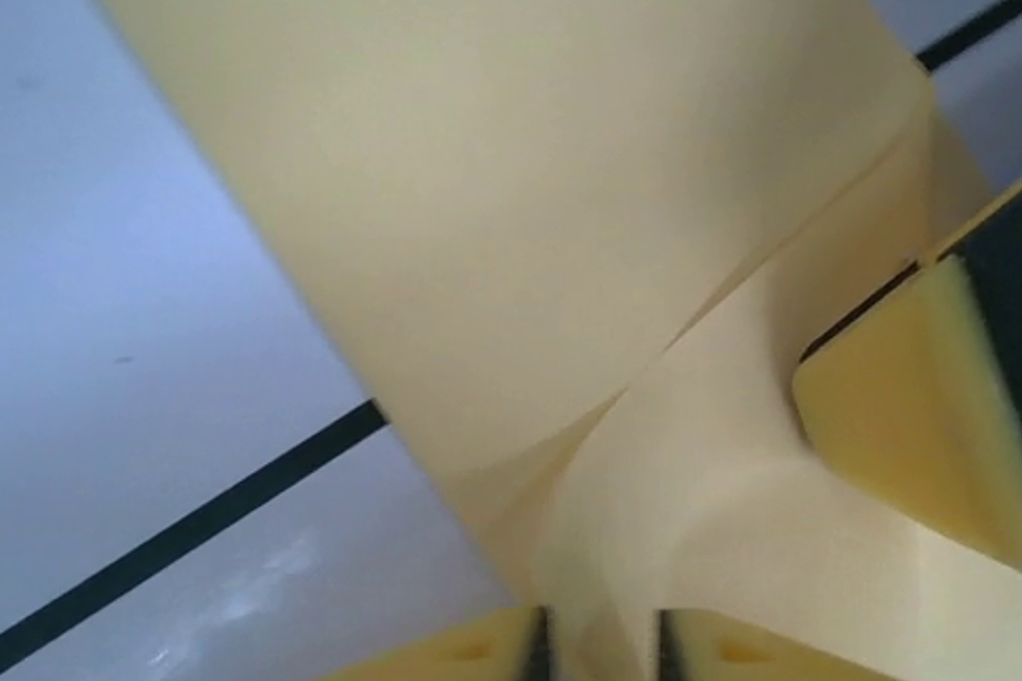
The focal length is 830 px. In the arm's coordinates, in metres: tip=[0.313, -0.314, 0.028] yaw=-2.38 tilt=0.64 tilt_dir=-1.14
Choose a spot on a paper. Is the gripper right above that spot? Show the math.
Paper: pixel (514, 108)
Where the gripper would land: (577, 621)
Offset right in the picture ≈ -0.009 m
Offset up in the picture ≈ 0.068 m
Picture right, in the arm's axes = (cos(yaw), sin(yaw)) = (cos(-2.38), sin(-2.38)) = (-0.724, -0.690)
Picture up, in the arm's axes = (-sin(yaw), cos(yaw)) = (0.690, -0.724)
Move = offset right × picture right + offset up × picture up = -0.009 × (-0.724, -0.690) + 0.068 × (0.690, -0.724) = (0.053, -0.043) m
New position = tip + move = (0.313, -0.314) + (0.053, -0.043) = (0.366, -0.357) m
Distance to move = √(0.053² + (-0.043)²) = 0.068 m
Lined up (within 0.02 m)? 0.068 ≥ 0.02, so no
